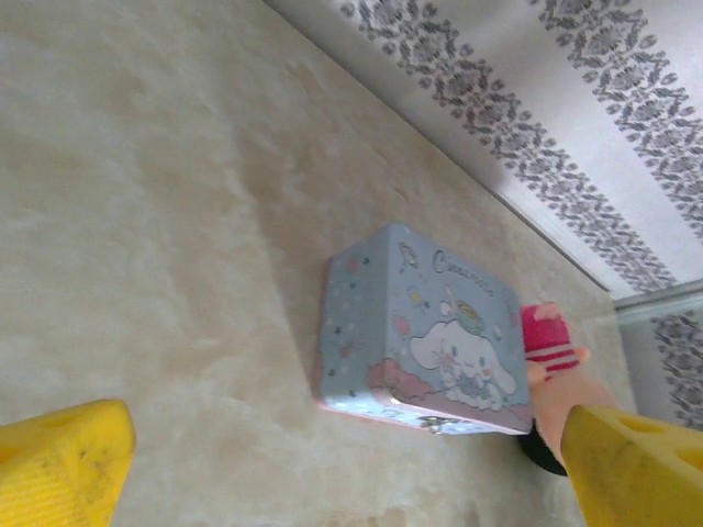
- camera-nearest of the spot at pixel (119,309) and the spot at pixel (481,136): spot at pixel (119,309)
- camera-nearest of the spot at pixel (417,283) and the spot at pixel (508,343): spot at pixel (417,283)
- camera-nearest of the spot at pixel (401,444) and the spot at pixel (601,230): spot at pixel (401,444)
- the spot at pixel (119,309) distance from the spot at pixel (601,230) (millimeters): 705
- the spot at pixel (70,32) distance from viewpoint (millimeters): 277
- spatial distance the spot at pixel (508,343) to the spot at pixel (70,32) (millimeters): 393
